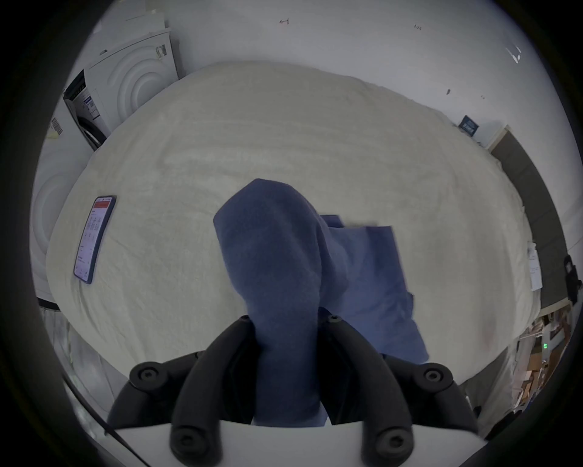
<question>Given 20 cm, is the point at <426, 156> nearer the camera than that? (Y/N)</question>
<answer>N</answer>
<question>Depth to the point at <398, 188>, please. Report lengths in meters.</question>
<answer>About 0.243 m from the camera.</answer>
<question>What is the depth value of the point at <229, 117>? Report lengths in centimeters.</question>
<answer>The depth is 29.1 cm.</answer>
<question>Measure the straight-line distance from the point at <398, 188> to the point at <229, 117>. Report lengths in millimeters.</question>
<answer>354 mm or so.</answer>
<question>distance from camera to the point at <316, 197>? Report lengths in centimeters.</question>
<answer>I'd estimate 22.6 cm.</answer>
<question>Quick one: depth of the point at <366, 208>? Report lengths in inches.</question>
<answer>The point at <366, 208> sits about 8.8 in away.</answer>
